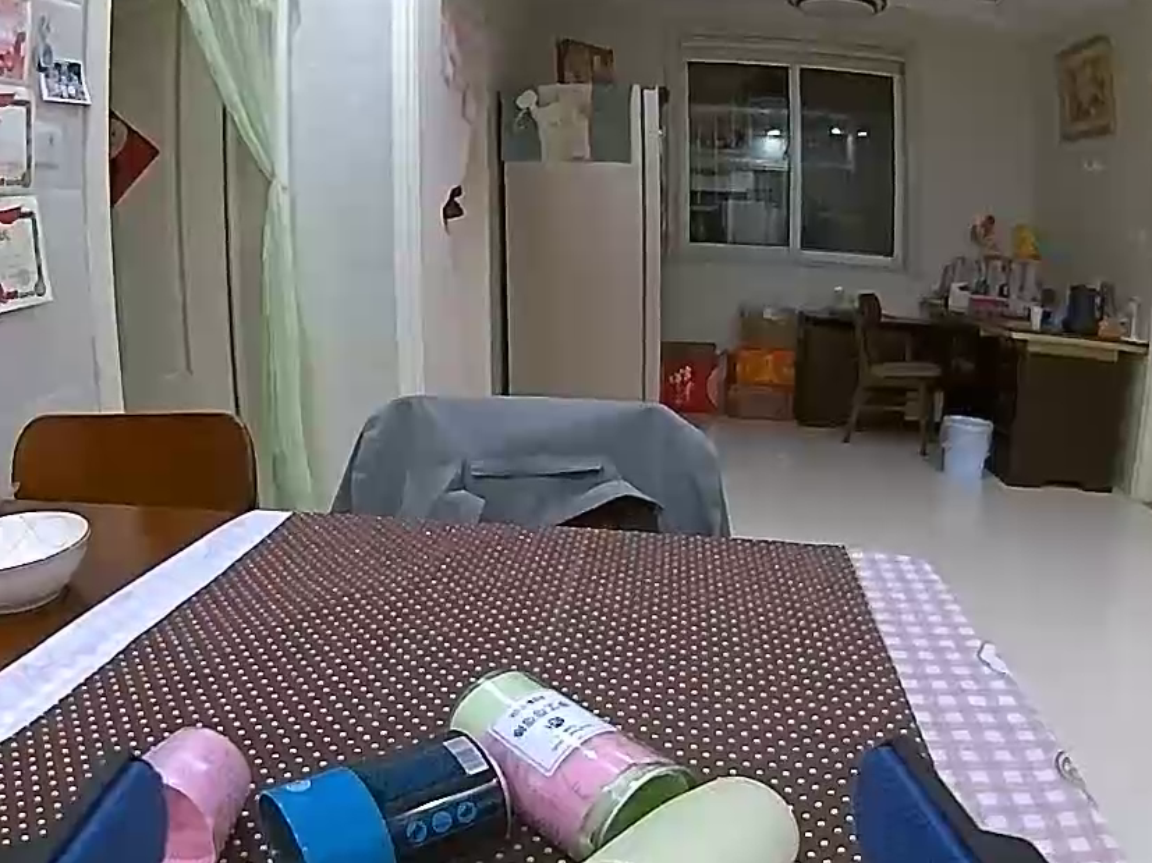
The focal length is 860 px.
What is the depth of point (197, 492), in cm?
112.0
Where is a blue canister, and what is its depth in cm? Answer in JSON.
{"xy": [387, 816], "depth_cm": 37.1}
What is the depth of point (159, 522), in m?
0.947
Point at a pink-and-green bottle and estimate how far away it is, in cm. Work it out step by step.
Pixel: (569, 774)
Edge pixels: (528, 822), (593, 714)
Size in the image = sqrt((593 - 528)^2 + (822 - 714)^2) = 126 px
Real size ≈ 6.4 cm
Depth = focal length * real size / size in the image = 860 * 6.4 / 126 = 43.7 cm
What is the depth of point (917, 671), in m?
0.591
